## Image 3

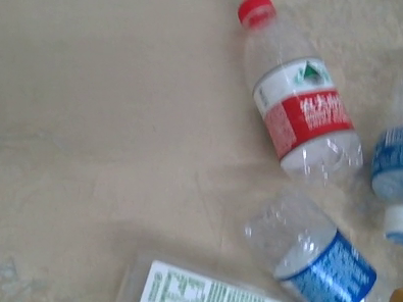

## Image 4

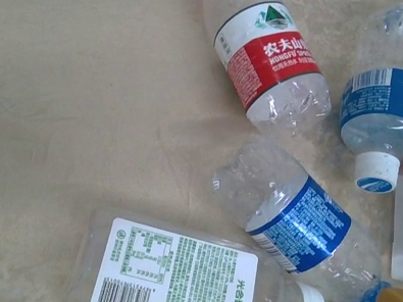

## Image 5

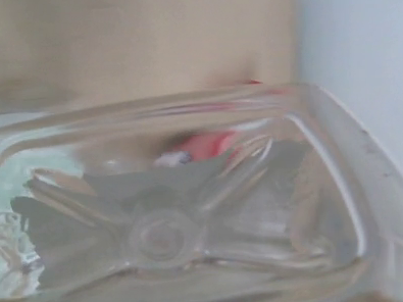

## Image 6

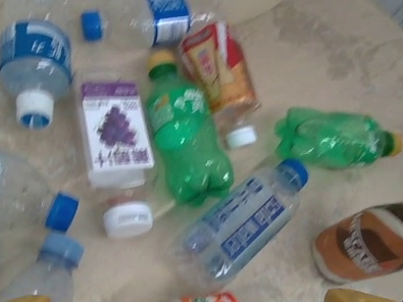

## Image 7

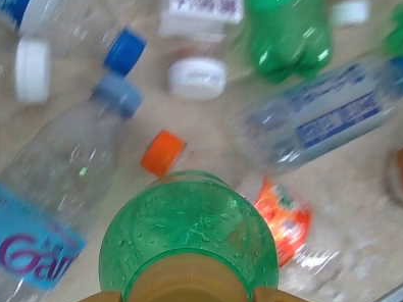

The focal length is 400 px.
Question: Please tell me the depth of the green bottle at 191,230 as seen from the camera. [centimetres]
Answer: 11.0 centimeters

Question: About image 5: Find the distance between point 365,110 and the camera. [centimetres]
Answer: 65.7 centimeters

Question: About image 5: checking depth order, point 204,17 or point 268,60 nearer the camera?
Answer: point 204,17

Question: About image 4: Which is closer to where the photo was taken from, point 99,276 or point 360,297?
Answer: point 99,276

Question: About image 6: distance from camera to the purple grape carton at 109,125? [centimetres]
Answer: 35.1 centimeters

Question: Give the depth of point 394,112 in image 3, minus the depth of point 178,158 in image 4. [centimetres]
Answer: 5.7 centimeters

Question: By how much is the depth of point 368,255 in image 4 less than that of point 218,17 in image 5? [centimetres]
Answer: 10.9 centimeters

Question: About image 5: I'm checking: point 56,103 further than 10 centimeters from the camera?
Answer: yes

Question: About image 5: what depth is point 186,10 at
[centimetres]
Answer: 33.0 centimeters

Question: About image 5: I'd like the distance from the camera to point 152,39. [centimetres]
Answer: 30.7 centimeters

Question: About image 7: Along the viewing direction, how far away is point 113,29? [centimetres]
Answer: 26.6 centimeters

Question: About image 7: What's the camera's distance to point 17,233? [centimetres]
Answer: 21.3 centimeters

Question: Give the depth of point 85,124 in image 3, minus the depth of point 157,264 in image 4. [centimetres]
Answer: 9.0 centimeters

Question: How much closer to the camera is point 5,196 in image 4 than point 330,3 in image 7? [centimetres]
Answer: 9.0 centimeters

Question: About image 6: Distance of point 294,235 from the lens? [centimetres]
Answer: 40.3 centimeters

